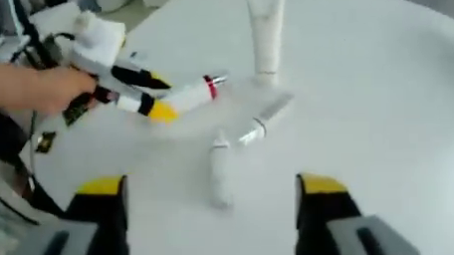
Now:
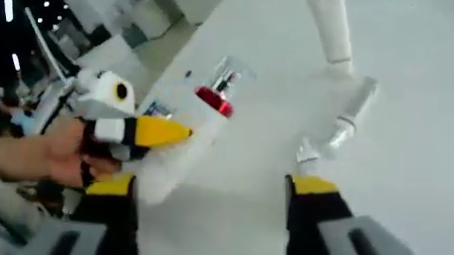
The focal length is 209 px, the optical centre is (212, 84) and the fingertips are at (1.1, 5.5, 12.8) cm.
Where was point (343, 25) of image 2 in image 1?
[275, 45]
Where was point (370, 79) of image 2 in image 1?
[288, 94]
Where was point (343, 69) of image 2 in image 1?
[268, 80]
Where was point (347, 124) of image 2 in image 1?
[259, 125]
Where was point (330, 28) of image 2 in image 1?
[262, 44]
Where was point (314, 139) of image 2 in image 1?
[228, 133]
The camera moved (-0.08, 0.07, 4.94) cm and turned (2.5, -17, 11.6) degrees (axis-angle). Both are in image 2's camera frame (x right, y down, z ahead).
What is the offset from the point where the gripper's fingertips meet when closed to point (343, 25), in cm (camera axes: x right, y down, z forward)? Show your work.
In image 1: (275, 45)
Lens distortion: too large to triangulate
Depth ~ 23.3 cm
Right of the camera ~ 17.8 cm
Down from the camera ~ -8.0 cm
From the fingertips = (right, down, depth) - fingertips = (17.8, -8.0, 23.3) - (1.1, 5.5, 12.8) = (16.7, -13.5, 10.5) cm
If I closed now, would that point be between the fingertips? no
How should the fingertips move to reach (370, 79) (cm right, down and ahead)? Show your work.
In image 1: (288, 94)
Lens distortion: too large to triangulate
Depth ~ 22.2 cm
Right of the camera ~ 21.4 cm
Down from the camera ~ -0.7 cm
From the fingertips = (right, down, depth) - fingertips = (21.4, -0.7, 22.2) - (1.1, 5.5, 12.8) = (20.3, -6.2, 9.4) cm
If I closed now, would that point be between the fingertips? no
